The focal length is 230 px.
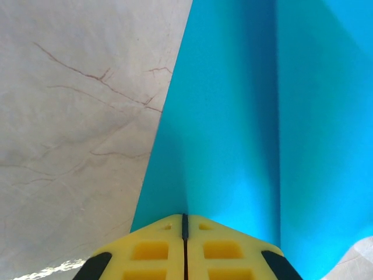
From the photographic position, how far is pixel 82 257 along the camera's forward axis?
0.264ft

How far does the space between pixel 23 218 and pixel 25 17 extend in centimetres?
5.4

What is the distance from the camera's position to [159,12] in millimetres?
62

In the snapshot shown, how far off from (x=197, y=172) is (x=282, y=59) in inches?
2.06

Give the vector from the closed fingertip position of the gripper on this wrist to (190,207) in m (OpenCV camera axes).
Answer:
(0.002, -0.009, -0.002)

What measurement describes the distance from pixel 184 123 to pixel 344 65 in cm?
7.7

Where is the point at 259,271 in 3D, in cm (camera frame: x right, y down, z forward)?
(1.8, 3.1, 5.4)

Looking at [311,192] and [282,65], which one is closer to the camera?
[282,65]

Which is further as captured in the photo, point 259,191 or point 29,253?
point 259,191

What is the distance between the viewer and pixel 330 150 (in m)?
0.111

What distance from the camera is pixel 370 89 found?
110 mm

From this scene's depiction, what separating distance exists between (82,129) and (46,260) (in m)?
0.047

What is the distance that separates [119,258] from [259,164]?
0.064m

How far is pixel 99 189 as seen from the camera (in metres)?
0.074

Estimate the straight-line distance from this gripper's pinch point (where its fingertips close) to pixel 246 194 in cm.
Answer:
3.0

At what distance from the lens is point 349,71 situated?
0.100m

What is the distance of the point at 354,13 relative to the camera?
0.297ft

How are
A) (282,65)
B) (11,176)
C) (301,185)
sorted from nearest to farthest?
(11,176), (282,65), (301,185)

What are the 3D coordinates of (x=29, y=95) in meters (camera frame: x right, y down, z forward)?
(-0.039, -0.011, 0.057)

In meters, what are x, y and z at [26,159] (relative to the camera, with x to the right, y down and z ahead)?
(-0.043, 0.005, 0.062)

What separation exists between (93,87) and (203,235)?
54 mm

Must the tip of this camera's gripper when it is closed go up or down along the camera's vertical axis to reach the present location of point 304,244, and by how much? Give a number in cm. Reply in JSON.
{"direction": "down", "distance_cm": 2.5}

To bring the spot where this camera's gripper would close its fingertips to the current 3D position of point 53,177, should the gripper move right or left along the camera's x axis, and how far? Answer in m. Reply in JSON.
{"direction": "left", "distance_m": 0.039}

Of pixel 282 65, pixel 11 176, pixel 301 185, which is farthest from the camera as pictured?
pixel 301 185

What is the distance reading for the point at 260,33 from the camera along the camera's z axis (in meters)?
0.076

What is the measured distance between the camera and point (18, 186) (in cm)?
6.4
